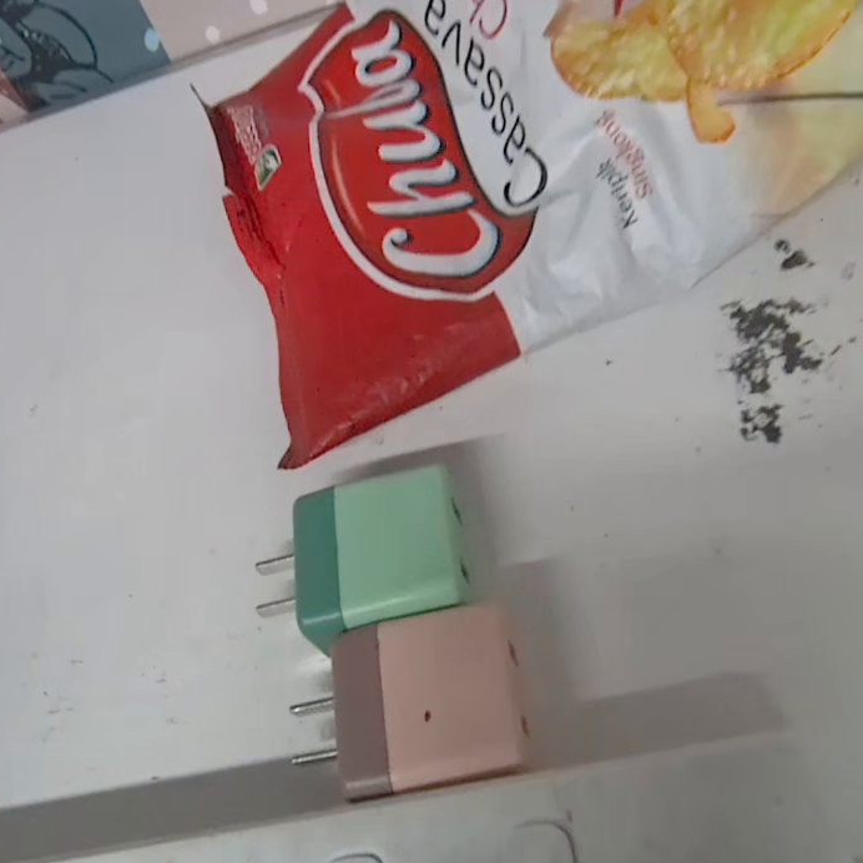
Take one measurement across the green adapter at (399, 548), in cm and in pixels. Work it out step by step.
True span ≈ 4.7 cm
Edge pixels: (294, 578), (461, 531)
Span in the image = √((461 - 294)² + (578 - 531)²) = 173 px
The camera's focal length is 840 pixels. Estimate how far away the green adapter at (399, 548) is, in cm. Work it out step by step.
Distance = focal length × true span / span in the image = 840 × 4.7 / 173 = 22.8 cm
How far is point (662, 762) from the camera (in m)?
0.180
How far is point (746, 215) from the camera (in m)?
0.246
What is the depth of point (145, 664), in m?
0.262
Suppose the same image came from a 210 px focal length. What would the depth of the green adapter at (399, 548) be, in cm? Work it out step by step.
Distance = focal length × true span / span in the image = 210 × 4.7 / 173 = 5.7 cm
